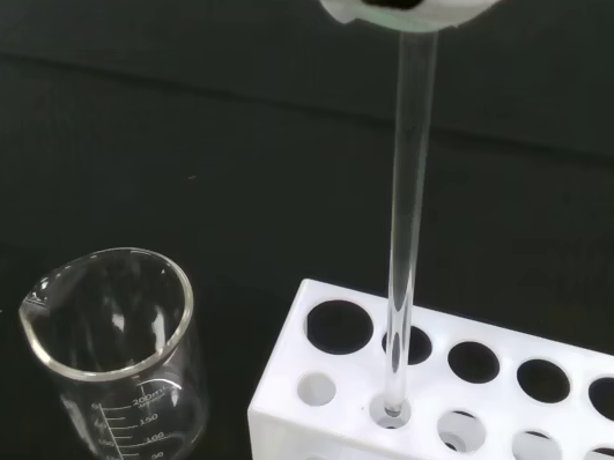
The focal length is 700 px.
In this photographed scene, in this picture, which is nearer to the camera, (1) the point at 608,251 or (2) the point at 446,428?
(2) the point at 446,428

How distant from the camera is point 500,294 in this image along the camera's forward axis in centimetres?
42.4

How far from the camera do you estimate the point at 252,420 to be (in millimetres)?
285

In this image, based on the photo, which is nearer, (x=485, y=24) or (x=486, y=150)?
(x=486, y=150)

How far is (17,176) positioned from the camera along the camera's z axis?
49.4cm

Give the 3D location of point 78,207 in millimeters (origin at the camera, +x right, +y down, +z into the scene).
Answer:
(-151, -15, 474)

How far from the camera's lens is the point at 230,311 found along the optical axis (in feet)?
1.368

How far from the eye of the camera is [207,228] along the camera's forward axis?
46.1 cm

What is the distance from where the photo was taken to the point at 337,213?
470 millimetres

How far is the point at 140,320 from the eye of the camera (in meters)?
0.343

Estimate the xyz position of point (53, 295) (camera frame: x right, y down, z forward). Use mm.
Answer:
(-112, 29, 319)

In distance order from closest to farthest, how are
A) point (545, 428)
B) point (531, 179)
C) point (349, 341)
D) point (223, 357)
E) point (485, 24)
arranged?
point (545, 428) → point (349, 341) → point (223, 357) → point (531, 179) → point (485, 24)

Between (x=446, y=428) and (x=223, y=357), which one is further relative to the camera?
(x=223, y=357)

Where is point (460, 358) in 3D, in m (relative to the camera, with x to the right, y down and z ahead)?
(0.065, 0.055, 0.300)

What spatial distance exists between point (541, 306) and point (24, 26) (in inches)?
19.21

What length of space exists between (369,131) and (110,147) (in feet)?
0.621

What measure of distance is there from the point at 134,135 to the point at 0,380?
0.206 meters

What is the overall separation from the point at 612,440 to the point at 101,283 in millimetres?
225

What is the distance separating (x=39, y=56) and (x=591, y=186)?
444mm

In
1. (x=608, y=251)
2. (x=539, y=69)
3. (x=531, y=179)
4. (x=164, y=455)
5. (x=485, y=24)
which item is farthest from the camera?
(x=485, y=24)

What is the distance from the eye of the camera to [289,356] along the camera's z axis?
297mm

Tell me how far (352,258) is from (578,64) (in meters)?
0.291

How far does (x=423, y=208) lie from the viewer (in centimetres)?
47.4
